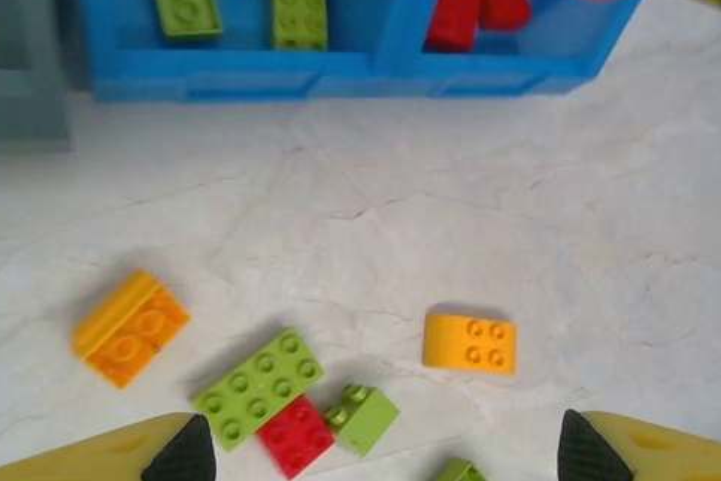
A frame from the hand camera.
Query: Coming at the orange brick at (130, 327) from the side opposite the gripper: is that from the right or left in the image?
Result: left
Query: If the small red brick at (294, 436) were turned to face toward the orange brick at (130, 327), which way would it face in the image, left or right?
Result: left
